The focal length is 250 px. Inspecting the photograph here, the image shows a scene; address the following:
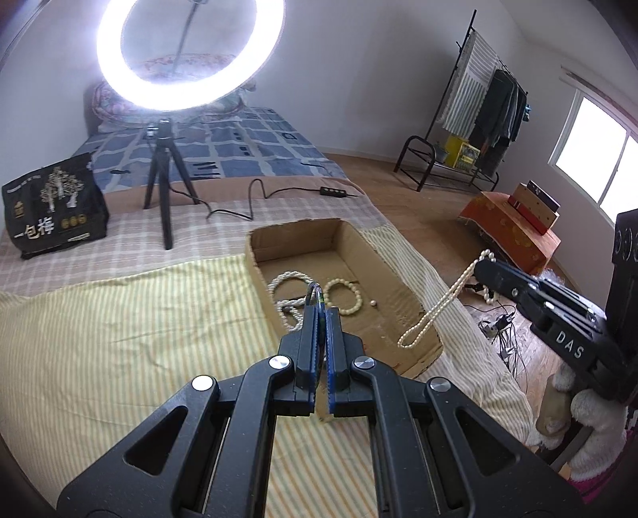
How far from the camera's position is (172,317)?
0.846 feet

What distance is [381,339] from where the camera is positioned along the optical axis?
311mm

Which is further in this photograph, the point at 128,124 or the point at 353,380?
the point at 128,124

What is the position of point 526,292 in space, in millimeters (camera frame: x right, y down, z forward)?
(132, 26, 114)

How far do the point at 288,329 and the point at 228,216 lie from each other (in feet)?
0.92

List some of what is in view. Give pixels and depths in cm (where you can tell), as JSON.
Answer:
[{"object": "pearl necklace", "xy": [432, 314]}, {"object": "cardboard box", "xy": [393, 274], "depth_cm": 33.4}]

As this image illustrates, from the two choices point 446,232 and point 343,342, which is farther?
point 446,232

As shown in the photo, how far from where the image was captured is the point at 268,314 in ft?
0.94

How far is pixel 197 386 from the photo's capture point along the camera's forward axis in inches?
2.40

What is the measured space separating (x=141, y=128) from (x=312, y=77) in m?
1.12

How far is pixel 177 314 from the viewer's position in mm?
263

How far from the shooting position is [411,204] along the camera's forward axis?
1.54 meters

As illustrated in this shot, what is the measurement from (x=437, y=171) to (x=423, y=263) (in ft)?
7.08

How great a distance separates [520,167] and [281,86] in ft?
8.68

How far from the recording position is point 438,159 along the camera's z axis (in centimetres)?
177.4

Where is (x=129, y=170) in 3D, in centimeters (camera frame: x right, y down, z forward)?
(-50.1, -21.4, 47.7)

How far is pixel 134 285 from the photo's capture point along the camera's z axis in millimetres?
268

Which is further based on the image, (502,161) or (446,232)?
(502,161)
